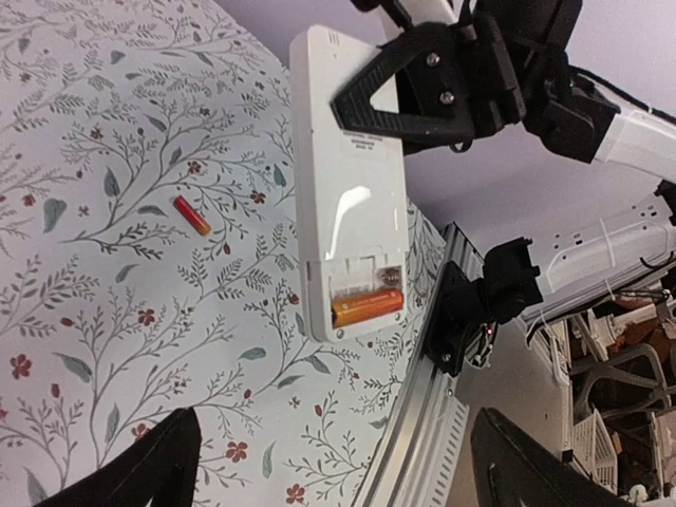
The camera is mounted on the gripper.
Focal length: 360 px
Q: Say which is nearer to the lens: point column 233, row 26 or point column 446, row 184.
A: Point column 233, row 26.
Q: Say which is nearer to the lens: point column 36, row 142 or point column 171, row 107.
A: Point column 36, row 142.
Q: Say which is nearer to the lens: point column 148, row 241 or point column 257, row 476.
A: Point column 257, row 476.
Q: Could you estimate how far point column 605, row 119 is from the camera? A rough figure will do.
A: 22 centimetres.
Q: Judging from the image, how far is point column 171, row 107 from point column 148, row 241? A rough figure will do.
A: 17 centimetres.
Q: Next, the distance between point column 233, row 26 and point column 257, row 476. A rough figure will do.
A: 63 centimetres.
